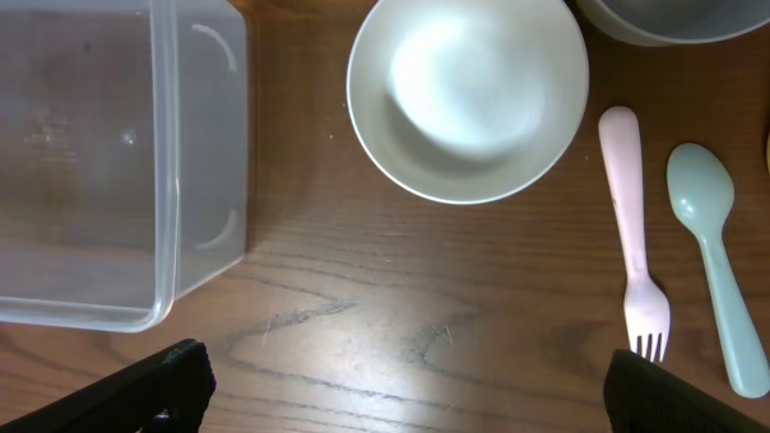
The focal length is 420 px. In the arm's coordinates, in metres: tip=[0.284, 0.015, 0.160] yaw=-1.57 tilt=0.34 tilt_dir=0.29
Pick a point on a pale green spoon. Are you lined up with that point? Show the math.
Pale green spoon: at (701, 186)
Going straight down, the gripper lands at: (429, 253)
Offset right in the image ~ 0.155 m
Offset up in the image ~ 0.044 m
Image right, in the arm's axes = (cos(yaw), sin(yaw)) = (cos(-1.57), sin(-1.57)) = (0.001, -1.000)
Image up, in the arm's axes = (-sin(yaw), cos(yaw)) = (1.000, 0.001)
Move = offset right * image right + offset up * image up = 0.155 * (0.001, -1.000) + 0.044 * (1.000, 0.001) = (0.044, -0.155) m
New position = tip + move = (0.284, 0.015) + (0.044, -0.155) = (0.328, -0.140) m
Distance to move = sqrt(0.044**2 + (-0.155)**2) = 0.161 m
Lined up (within 0.02 m)? 0.161 >= 0.02, so no
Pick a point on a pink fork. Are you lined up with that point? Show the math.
Pink fork: at (618, 133)
Going straight down, the gripper lands at: (429, 253)
Offset right in the image ~ 0.108 m
Offset up in the image ~ 0.074 m
Image right, in the arm's axes = (cos(yaw), sin(yaw)) = (cos(-1.57), sin(-1.57)) = (0.001, -1.000)
Image up, in the arm's axes = (-sin(yaw), cos(yaw)) = (1.000, 0.001)
Move = offset right * image right + offset up * image up = 0.108 * (0.001, -1.000) + 0.074 * (1.000, 0.001) = (0.074, -0.108) m
New position = tip + move = (0.284, 0.015) + (0.074, -0.108) = (0.358, -0.093) m
Distance to move = sqrt(0.074**2 + (-0.108)**2) = 0.131 m
Lined up (within 0.02 m)? 0.131 >= 0.02, so no
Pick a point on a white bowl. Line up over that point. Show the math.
White bowl: at (465, 87)
Going straight down, the gripper lands at: (429, 253)
Offset right in the image ~ 0.021 m
Offset up in the image ~ 0.102 m
Image right, in the arm's axes = (cos(yaw), sin(yaw)) = (cos(-1.57), sin(-1.57)) = (0.001, -1.000)
Image up, in the arm's axes = (-sin(yaw), cos(yaw)) = (1.000, 0.001)
Move = offset right * image right + offset up * image up = 0.021 * (0.001, -1.000) + 0.102 * (1.000, 0.001) = (0.102, -0.021) m
New position = tip + move = (0.284, 0.015) + (0.102, -0.021) = (0.386, -0.006) m
Distance to move = sqrt(0.102**2 + (-0.021)**2) = 0.104 m
Lined up before moving (within 0.02 m)? 0.104 >= 0.02, so no
